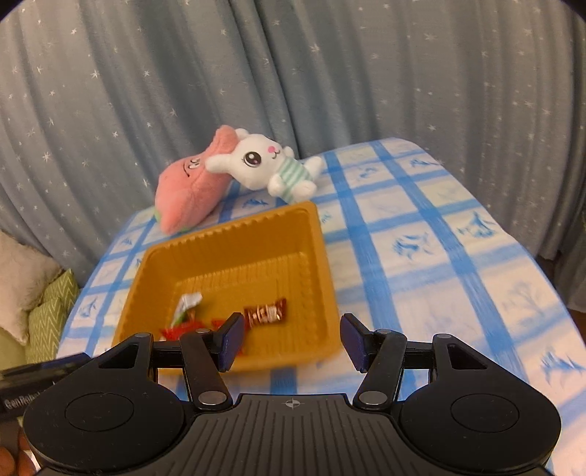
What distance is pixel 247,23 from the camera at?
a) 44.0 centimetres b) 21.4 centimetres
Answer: a)
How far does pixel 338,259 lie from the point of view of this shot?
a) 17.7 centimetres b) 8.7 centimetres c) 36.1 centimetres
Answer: c)
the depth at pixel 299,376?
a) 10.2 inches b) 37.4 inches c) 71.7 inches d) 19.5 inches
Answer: a)
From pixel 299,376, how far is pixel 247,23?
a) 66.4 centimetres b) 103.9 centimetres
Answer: a)
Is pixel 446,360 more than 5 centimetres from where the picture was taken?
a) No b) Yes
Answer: b)
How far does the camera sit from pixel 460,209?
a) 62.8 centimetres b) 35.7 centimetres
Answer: b)
